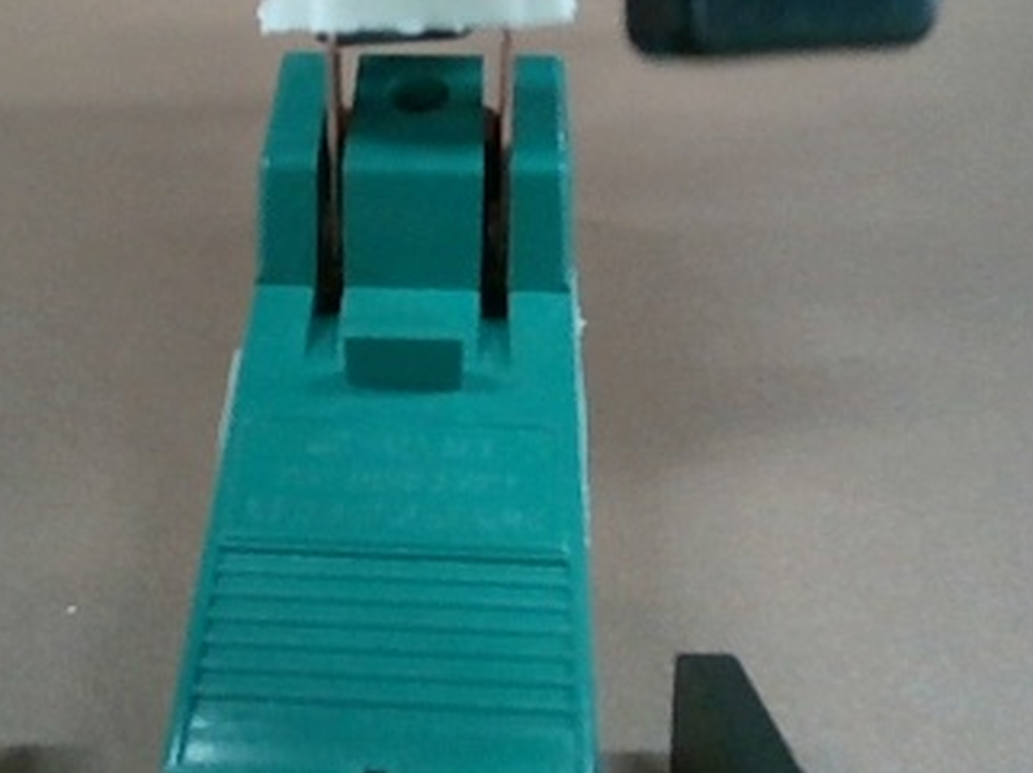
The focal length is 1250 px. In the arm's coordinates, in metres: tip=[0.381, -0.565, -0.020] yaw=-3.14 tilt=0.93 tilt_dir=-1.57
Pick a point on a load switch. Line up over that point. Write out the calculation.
Load switch: pixel (399, 537)
Going straight down, the gripper lands at: (313, 730)
Offset right in the picture ≈ 0.012 m
Offset up in the picture ≈ 0.002 m
Picture right, in the arm's axes = (cos(yaw), sin(yaw)) = (cos(-3.14), sin(-3.14)) = (-1.000, -0.002)
Picture up, in the arm's axes = (-sin(yaw), cos(yaw)) = (0.002, -1.000)
Move = offset right × picture right + offset up × picture up = 0.012 × (-1.000, -0.002) + 0.002 × (0.002, -1.000) = (-0.012, -0.002) m
Goal = tip + move = (0.381, -0.565) + (-0.012, -0.002) = (0.369, -0.567) m
Distance to move = √((-0.012)² + (-0.002)²) = 0.012 m
Lined up already (within 0.02 m)? 0.012 < 0.02, so yes
